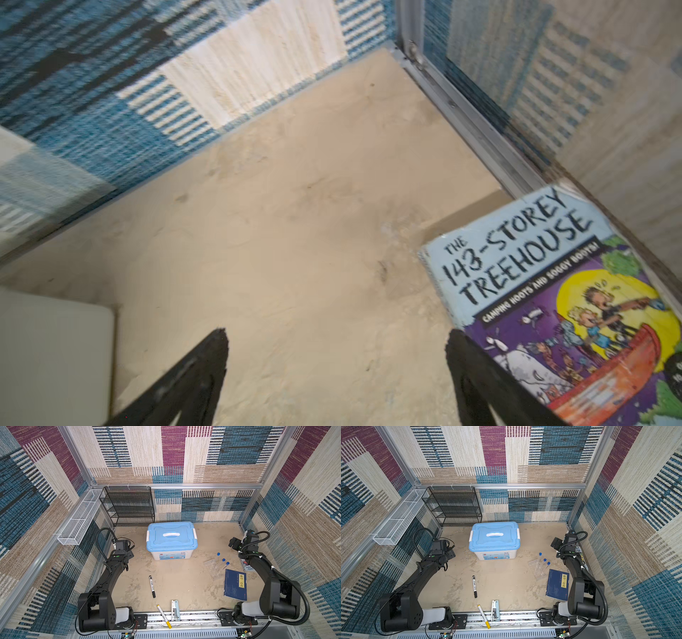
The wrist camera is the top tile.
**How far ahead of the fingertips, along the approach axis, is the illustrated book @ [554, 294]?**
Still 2.7 in.

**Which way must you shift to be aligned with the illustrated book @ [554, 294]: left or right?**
That's right.

